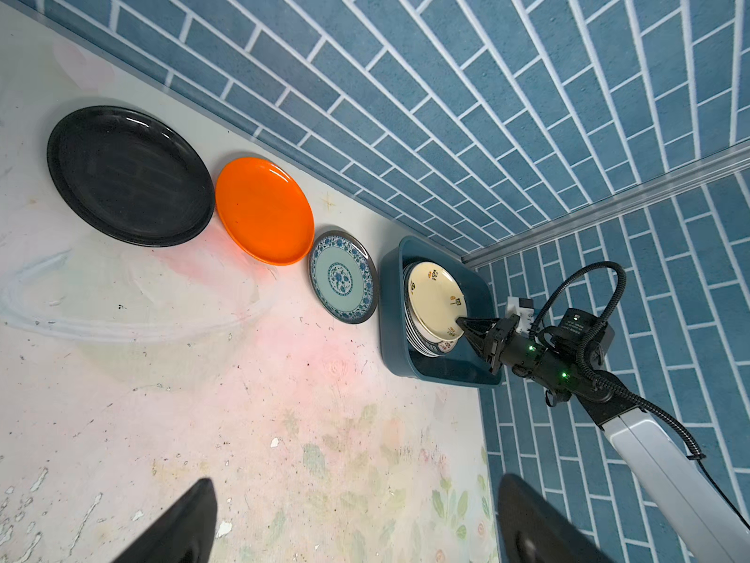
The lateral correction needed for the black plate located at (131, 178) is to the left.
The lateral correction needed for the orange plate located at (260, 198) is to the left.
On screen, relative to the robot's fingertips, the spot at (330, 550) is lower.
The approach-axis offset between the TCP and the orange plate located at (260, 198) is 41.1cm.
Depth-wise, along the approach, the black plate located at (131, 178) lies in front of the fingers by 30.9cm.
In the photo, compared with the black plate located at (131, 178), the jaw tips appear lower.
